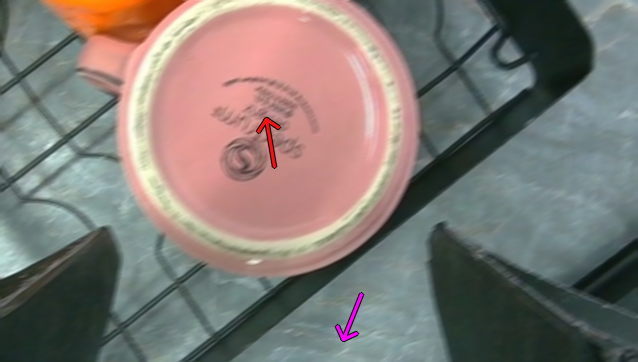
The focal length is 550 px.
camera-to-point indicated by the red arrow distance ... 16 centimeters
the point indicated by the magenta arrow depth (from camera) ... 30 centimeters
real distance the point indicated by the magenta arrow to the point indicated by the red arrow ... 18 centimeters
